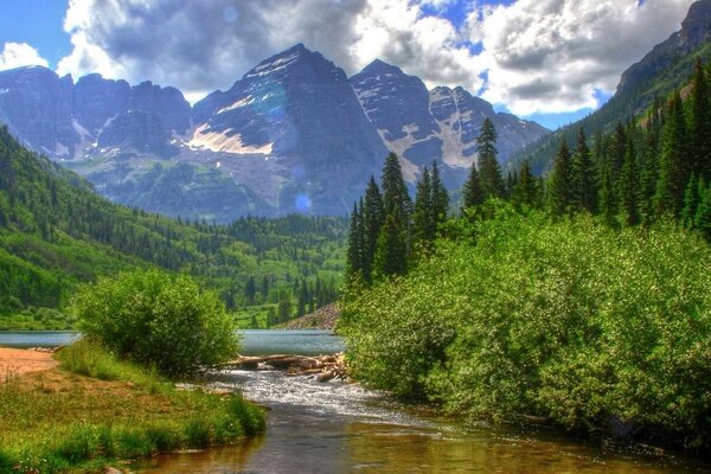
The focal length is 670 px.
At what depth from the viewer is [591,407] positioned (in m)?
26.1

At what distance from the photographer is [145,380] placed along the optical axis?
31734 mm

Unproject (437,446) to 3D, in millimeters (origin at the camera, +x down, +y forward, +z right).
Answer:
(8005, 25578, 3152)

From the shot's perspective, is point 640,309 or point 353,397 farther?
point 353,397

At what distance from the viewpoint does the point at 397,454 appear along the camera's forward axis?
23875 millimetres

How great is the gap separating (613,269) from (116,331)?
3036 centimetres

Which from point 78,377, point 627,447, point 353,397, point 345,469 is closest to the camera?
point 345,469

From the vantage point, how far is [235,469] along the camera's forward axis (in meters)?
20.6

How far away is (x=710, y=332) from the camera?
75.2ft

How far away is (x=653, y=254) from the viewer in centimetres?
3069

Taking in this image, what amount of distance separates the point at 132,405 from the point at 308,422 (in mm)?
8447

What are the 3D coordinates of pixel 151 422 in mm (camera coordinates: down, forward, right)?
(6613, 23828, -7289)

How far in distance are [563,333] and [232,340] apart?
86.2 ft

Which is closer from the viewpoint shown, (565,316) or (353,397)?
(565,316)

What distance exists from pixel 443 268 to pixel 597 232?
440 inches

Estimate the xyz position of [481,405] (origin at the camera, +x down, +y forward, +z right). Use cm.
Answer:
(764, 3023, 571)

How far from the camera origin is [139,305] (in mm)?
42750

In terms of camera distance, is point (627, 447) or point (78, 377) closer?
point (627, 447)

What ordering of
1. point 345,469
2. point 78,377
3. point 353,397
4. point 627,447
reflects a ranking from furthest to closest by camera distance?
point 353,397 > point 78,377 > point 627,447 > point 345,469

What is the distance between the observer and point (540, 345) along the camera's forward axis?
29.2 meters

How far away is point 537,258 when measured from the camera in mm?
34531

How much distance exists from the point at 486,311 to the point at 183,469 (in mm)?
17467

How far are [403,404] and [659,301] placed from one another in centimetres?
1760
